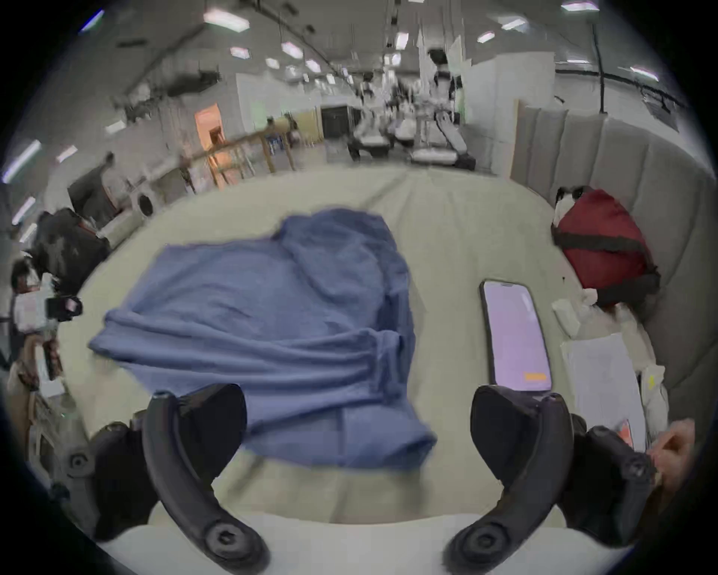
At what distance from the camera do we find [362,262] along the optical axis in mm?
278

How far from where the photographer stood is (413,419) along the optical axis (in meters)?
0.155

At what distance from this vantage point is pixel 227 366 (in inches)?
7.79

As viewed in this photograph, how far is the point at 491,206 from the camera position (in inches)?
18.00

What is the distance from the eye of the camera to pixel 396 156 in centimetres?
329.6

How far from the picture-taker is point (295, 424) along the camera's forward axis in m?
0.158

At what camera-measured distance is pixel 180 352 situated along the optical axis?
8.18 inches

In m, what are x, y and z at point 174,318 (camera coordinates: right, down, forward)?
(-0.292, 0.049, 0.249)

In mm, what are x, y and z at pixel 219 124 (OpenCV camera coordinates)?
(-4524, -5295, 4514)

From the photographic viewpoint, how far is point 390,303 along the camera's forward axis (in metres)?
0.238

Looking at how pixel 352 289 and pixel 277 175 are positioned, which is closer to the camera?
pixel 352 289

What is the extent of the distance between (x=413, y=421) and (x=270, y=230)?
43.6 cm

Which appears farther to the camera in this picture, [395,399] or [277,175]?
[277,175]

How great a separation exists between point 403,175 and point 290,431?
2.613 ft

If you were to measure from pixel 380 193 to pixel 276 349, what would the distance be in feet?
1.583

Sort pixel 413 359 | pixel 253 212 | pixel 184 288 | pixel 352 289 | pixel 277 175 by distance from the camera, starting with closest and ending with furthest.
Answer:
1. pixel 413 359
2. pixel 352 289
3. pixel 184 288
4. pixel 253 212
5. pixel 277 175

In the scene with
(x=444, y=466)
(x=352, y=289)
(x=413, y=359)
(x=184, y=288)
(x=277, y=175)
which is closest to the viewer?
(x=444, y=466)

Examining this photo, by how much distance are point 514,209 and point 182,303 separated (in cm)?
76.5

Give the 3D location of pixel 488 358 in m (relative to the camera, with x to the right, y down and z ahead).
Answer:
(0.138, 0.076, 0.191)

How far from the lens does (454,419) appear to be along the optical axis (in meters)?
0.155

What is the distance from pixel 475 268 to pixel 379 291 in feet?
0.535

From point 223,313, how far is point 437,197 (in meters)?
0.539

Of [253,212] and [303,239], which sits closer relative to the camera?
[303,239]
